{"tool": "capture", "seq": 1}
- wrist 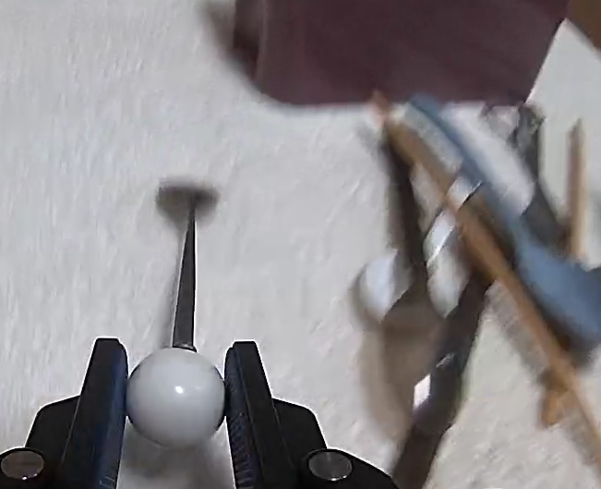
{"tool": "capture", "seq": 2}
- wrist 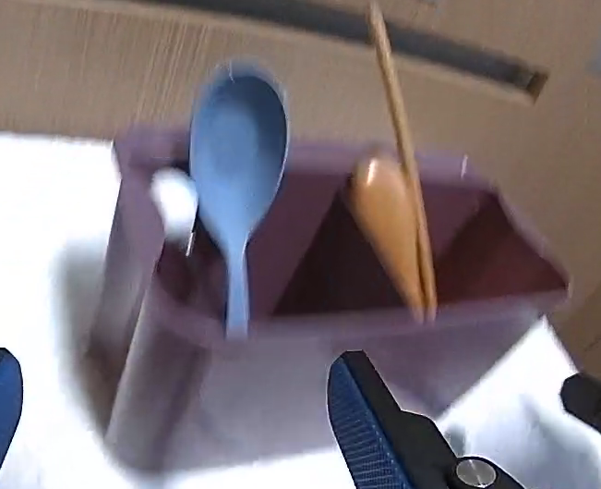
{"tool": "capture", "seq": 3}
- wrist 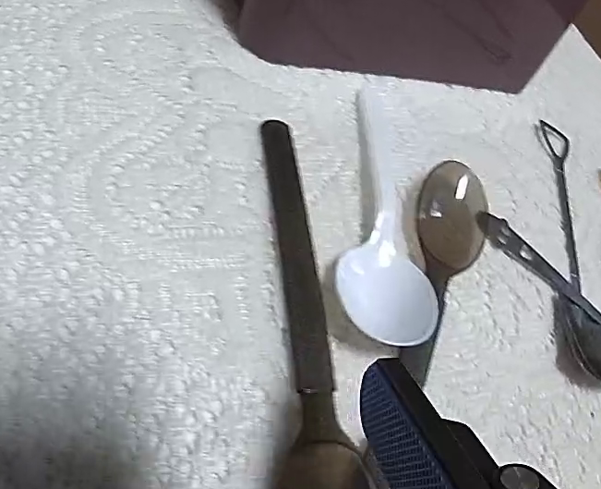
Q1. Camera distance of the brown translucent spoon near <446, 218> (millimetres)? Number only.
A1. 206

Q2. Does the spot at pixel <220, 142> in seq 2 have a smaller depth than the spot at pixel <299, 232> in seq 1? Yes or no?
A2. Yes.

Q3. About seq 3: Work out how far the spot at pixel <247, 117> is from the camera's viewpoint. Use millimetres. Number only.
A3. 215

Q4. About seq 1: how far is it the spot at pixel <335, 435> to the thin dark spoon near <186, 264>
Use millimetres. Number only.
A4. 78

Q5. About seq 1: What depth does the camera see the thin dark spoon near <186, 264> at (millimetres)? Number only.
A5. 197

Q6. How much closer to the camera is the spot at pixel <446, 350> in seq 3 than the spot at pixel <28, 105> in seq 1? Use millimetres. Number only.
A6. 54

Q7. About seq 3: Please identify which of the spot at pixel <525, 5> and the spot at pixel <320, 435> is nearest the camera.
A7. spot at pixel <320, 435>

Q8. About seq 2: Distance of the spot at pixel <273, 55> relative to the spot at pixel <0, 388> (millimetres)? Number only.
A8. 306

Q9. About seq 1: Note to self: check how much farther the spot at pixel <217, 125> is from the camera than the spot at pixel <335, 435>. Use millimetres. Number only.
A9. 89

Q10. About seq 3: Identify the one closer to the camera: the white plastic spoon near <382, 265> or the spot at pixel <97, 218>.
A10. spot at pixel <97, 218>

